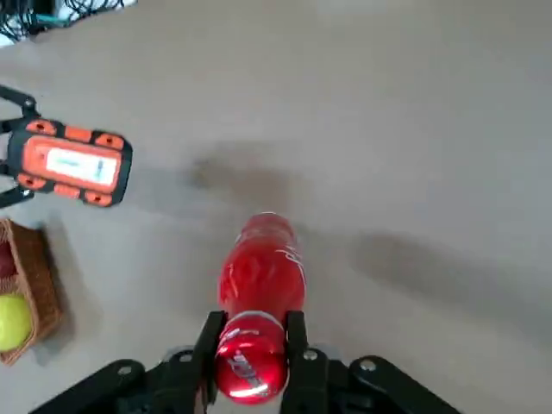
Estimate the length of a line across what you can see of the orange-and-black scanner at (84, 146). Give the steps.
Physical span ≈ 10.4 cm
Edge pixels: (8, 146), (130, 146)
Apparent span = 130 - 8 = 122 px
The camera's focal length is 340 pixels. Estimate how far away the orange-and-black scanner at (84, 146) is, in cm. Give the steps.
Depth = focal length * physical span / apparent span = 340 * 10.4 / 122 = 29.0 cm
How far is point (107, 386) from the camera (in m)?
0.095
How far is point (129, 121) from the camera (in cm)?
60.4
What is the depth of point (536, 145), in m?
0.301
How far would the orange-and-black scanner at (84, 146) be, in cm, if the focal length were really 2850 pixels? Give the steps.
Depth = focal length * physical span / apparent span = 2850 * 10.4 / 122 = 243.0 cm
